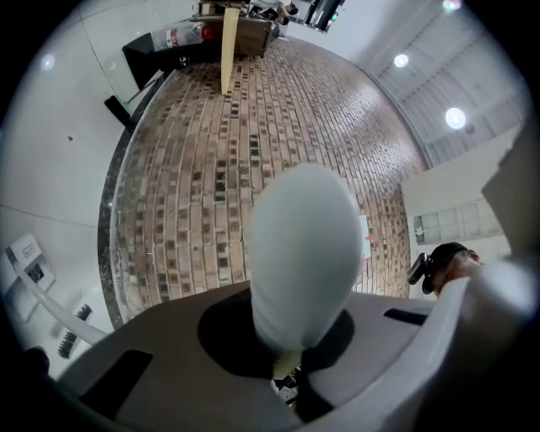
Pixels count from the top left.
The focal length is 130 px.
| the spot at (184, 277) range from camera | 46.5 cm |
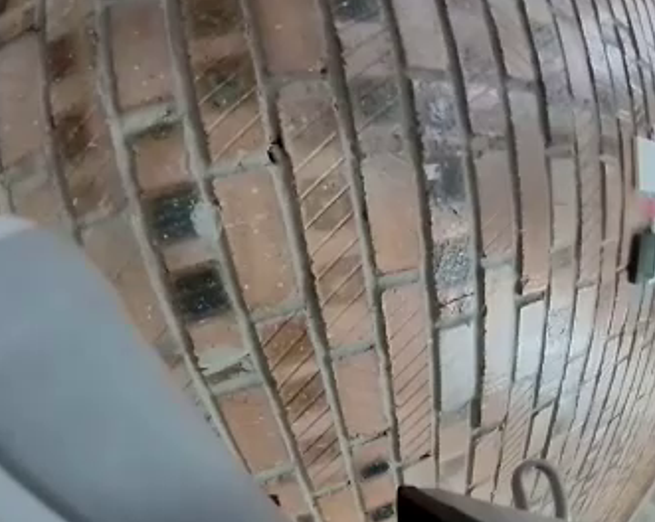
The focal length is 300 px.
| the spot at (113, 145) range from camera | 21.3 cm |
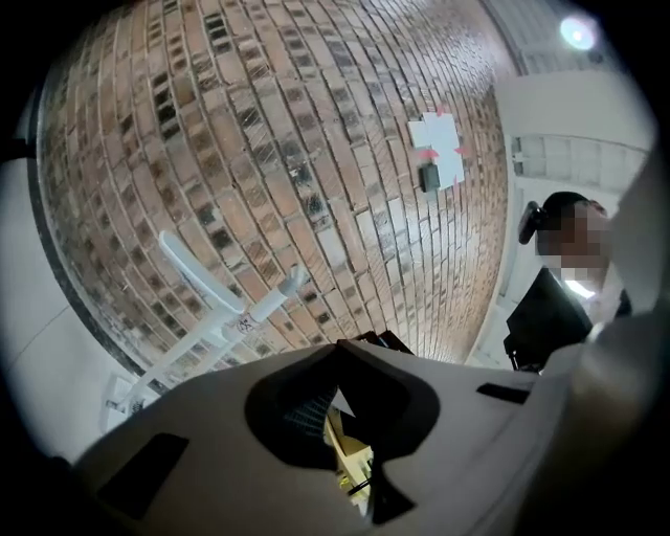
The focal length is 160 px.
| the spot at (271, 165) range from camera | 31.2 cm |
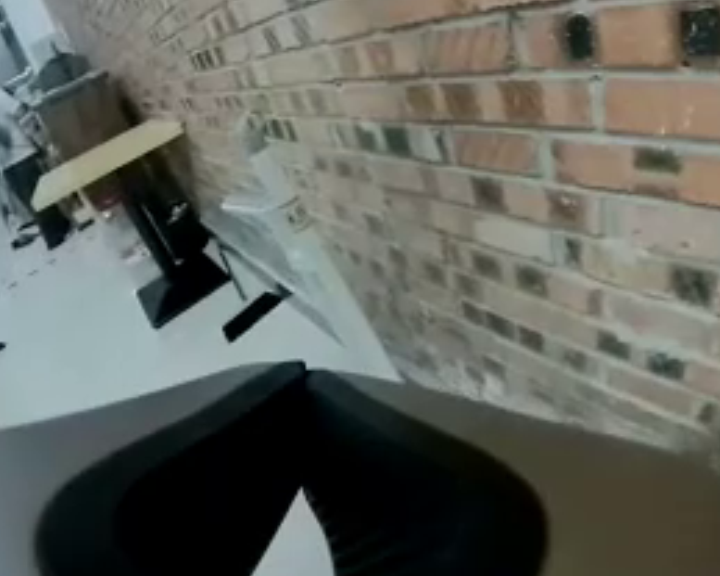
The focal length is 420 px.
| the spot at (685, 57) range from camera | 23.6 cm |
